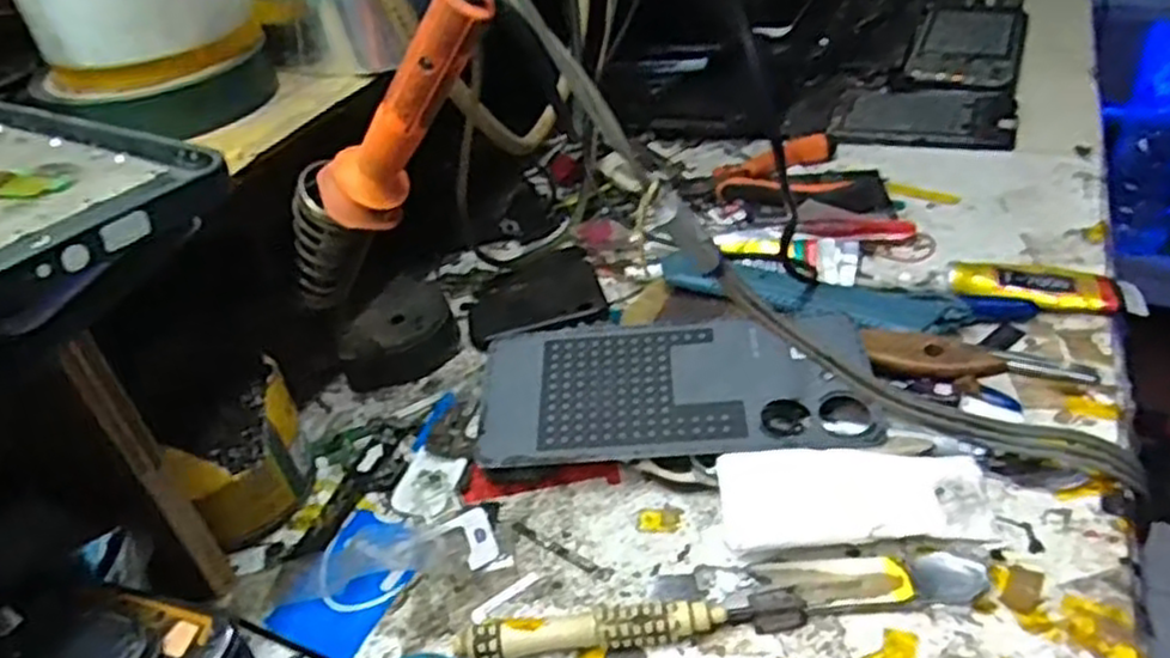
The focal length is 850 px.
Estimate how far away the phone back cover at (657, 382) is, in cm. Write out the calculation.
Edge pixels: (481, 398), (871, 374)
Physical size ≈ 16.8 cm
Size in pixels = √((871 − 481)² + (398 − 374)²) = 391 px
Distance from the camera = focal length × physical size ÷ size in pixels = 850 × 16.8 ÷ 391 = 36.5 cm
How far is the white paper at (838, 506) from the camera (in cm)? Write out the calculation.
Edge pixels: (720, 503), (987, 490)
Physical size ≈ 9.9 cm
Size in pixels = √((987 − 720)² + (503 − 490)²) = 267 px
Distance from the camera = focal length × physical size ÷ size in pixels = 850 × 9.9 ÷ 267 = 31.5 cm
